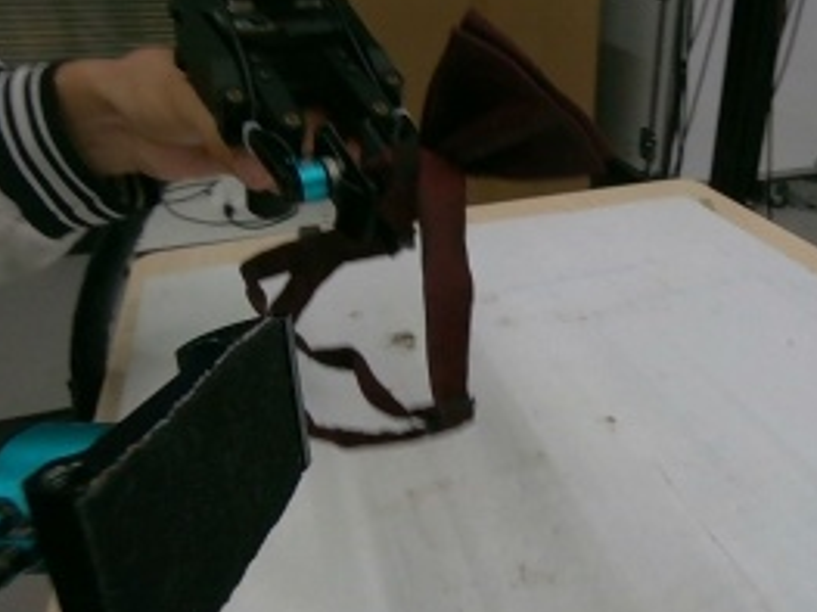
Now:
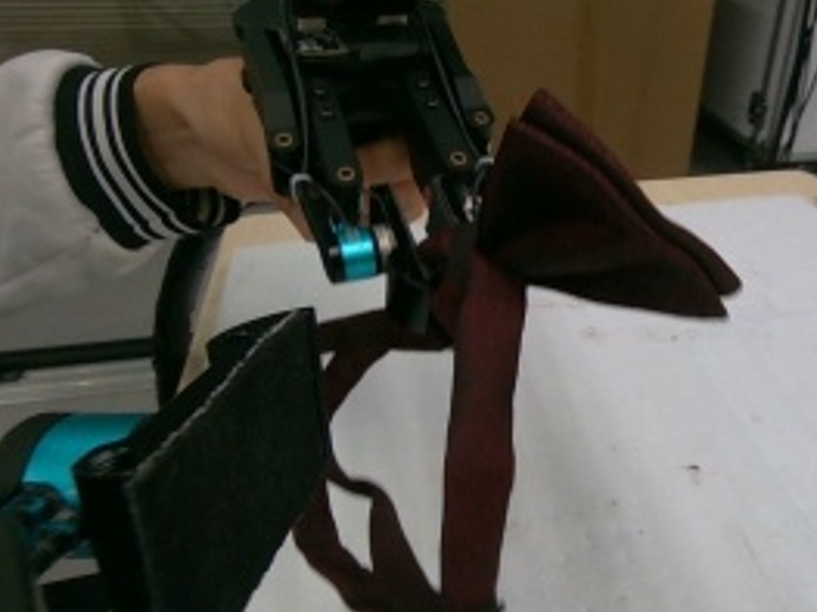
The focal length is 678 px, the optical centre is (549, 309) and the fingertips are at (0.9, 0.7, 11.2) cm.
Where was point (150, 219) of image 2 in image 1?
[75, 205]
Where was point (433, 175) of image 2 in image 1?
[362, 120]
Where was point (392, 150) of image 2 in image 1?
[315, 116]
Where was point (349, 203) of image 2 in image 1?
[296, 144]
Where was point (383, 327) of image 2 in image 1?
[335, 243]
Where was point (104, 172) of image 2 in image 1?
[26, 162]
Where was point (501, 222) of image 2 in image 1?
[441, 119]
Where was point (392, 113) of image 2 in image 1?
[315, 82]
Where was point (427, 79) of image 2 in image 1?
[344, 51]
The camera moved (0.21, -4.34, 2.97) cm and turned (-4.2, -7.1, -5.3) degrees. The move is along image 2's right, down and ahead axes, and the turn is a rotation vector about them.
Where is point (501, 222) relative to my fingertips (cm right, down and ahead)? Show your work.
In image 1: (441, 119)
Lens distortion: small
With the camera's turn undone = (441, 119) rotated by (4.2, 7.1, 5.3) degrees = (545, 61)
Disparity in y = 61 - 222 = -161 px
Pixels from centre = 61 - 309 = -248 px
Depth = (focal length * move down - pixels from centre * move ahead) / disparity = (678 * (-4.34) - (-248) * 2.97) / (-161) = (-2942.52 - (-736.56)) / (-161) = -2205.96 / (-161) = 13.7 cm
Right of the camera = (x - centre x) * depth / focal length = (501 - 549) * 13.7 / 678 = -1.0 cm
Down from the camera = (y - centre y) * depth / focal length = (222 - 309) * 13.7 / 678 = -1.8 cm
Offset = (right, down, depth) - fingertips = (-1.0, -1.8, 13.7) - (0.9, 0.7, 11.2) = (-1.9, -2.5, 2.5) cm
Between the fingers? no
